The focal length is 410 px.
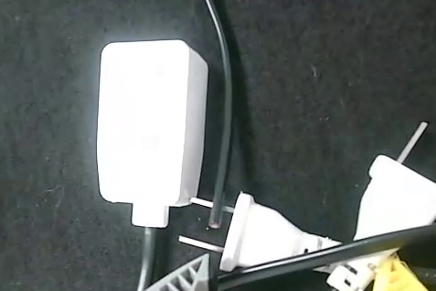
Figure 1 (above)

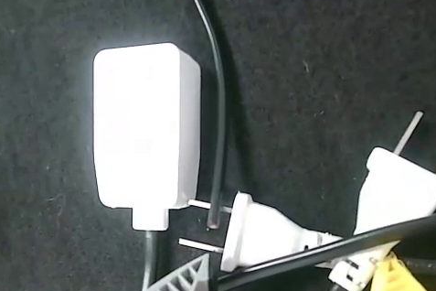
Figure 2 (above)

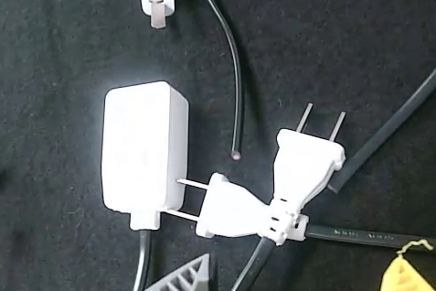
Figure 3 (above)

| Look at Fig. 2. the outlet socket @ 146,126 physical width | 33 millimeters |
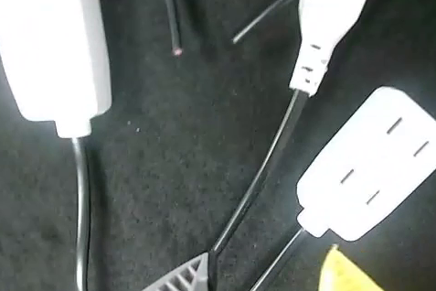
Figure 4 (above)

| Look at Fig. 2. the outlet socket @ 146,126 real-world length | 57 millimeters |
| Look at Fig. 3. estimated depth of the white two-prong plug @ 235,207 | 144 millimeters |
